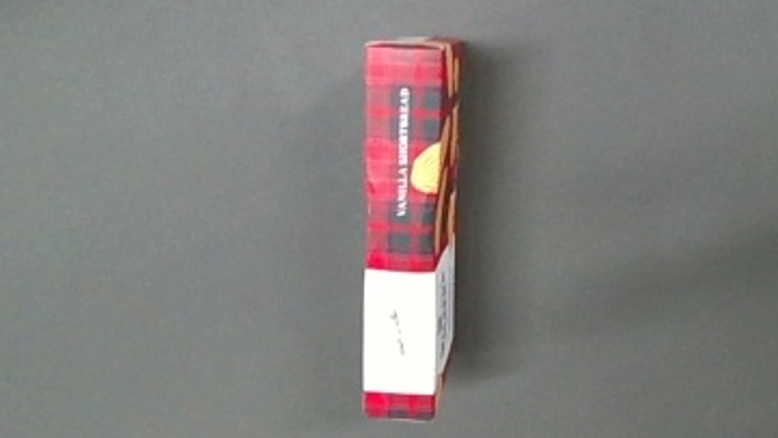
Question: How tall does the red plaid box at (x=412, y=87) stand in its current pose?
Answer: roughly 9.6 cm

